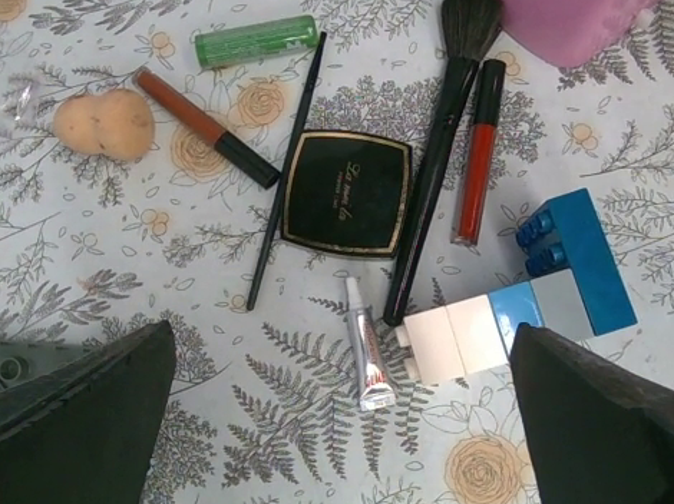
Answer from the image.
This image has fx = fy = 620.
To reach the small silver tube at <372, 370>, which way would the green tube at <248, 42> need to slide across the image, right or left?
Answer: Right
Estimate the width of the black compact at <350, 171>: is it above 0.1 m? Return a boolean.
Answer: False
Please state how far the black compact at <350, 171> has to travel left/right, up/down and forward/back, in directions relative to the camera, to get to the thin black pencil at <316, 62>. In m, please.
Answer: Left 0.020 m, up 0.066 m, forward 0.026 m
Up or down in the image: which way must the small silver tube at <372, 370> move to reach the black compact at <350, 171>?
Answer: Up
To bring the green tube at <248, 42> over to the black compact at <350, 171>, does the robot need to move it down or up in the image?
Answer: Down
